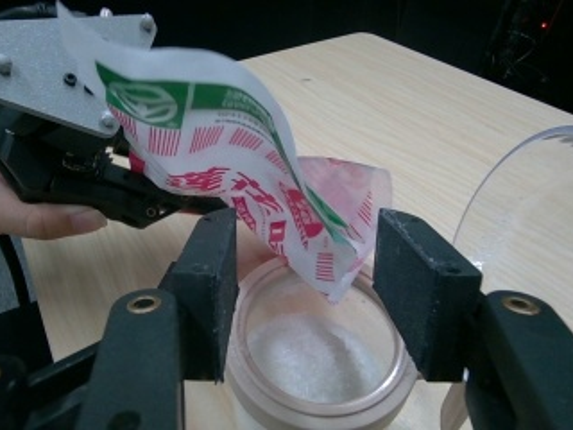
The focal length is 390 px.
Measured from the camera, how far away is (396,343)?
15.5 cm

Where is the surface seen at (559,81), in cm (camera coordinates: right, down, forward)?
(109.8, -53.8, 159.3)

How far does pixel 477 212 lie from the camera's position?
146 mm

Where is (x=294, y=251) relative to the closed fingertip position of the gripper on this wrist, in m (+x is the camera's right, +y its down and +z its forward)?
(-0.002, 0.009, 0.050)

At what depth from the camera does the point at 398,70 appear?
0.57m

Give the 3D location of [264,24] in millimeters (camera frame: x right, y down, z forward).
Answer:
(-72, -608, 1233)

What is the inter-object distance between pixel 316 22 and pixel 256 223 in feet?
4.74

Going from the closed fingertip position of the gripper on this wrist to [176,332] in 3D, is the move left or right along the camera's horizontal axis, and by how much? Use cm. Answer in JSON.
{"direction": "left", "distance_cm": 2.2}

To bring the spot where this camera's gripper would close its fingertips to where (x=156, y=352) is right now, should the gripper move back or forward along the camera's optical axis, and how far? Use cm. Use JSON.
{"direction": "back", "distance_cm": 5.7}

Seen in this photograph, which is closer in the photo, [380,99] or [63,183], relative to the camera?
[63,183]

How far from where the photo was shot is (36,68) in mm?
127

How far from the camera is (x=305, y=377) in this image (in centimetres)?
15.2

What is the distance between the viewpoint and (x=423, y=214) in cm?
34.4

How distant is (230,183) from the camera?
0.480 feet

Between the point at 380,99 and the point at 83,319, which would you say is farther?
the point at 380,99

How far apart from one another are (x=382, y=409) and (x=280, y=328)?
53mm

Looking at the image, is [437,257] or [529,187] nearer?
[437,257]

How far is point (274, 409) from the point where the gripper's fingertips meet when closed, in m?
0.07

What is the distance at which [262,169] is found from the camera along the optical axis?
0.453 feet

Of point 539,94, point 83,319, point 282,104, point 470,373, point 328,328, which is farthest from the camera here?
point 539,94

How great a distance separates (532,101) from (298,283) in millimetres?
487

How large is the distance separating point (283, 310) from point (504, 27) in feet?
6.15

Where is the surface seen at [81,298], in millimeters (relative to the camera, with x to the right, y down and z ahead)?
(-145, 59, 270)

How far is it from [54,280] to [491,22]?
1611mm

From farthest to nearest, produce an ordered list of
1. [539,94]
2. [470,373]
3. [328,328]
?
[539,94]
[328,328]
[470,373]

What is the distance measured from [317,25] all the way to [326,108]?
3.620ft

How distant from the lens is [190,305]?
72 mm
